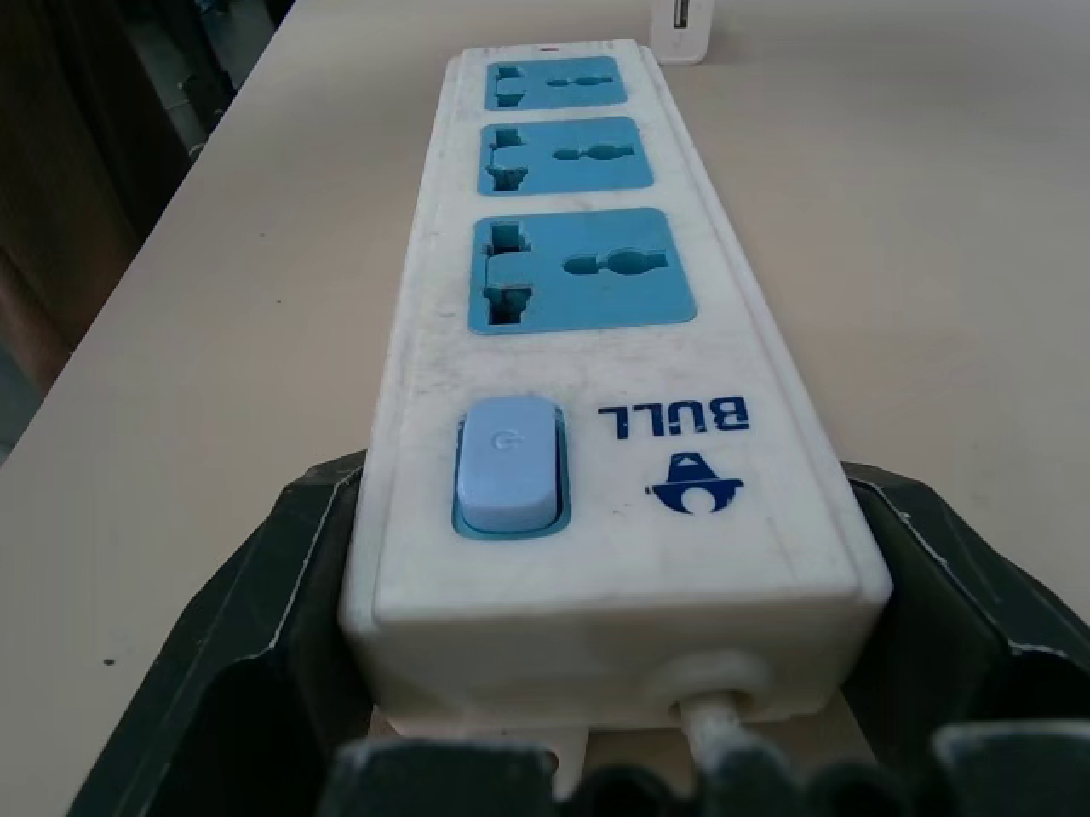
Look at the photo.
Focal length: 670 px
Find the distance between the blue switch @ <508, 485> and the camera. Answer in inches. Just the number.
2.8
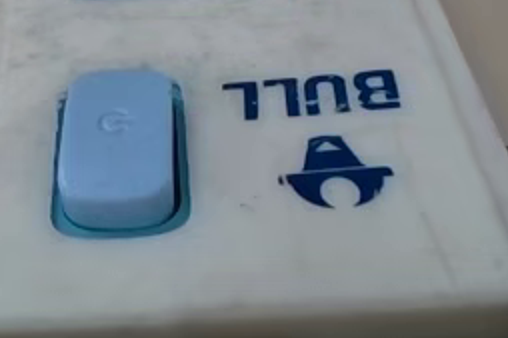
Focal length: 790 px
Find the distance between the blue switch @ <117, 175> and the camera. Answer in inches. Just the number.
2.7
